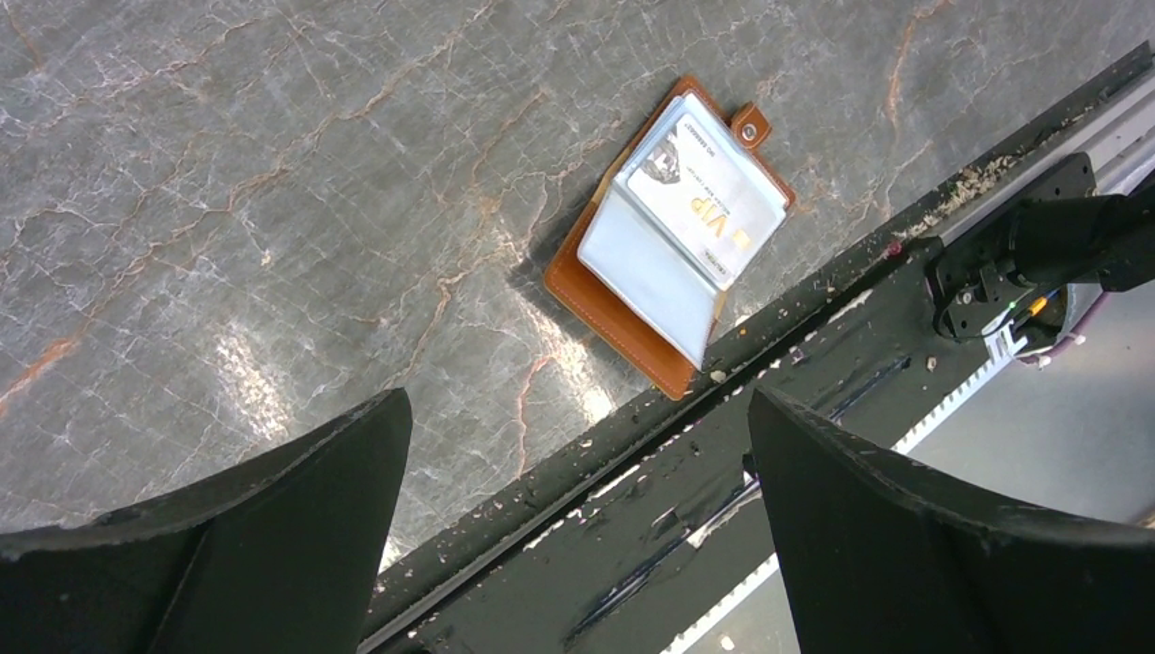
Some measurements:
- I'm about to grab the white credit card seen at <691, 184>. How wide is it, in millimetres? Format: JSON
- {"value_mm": 60}
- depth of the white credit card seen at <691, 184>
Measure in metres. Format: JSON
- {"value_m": 0.331}
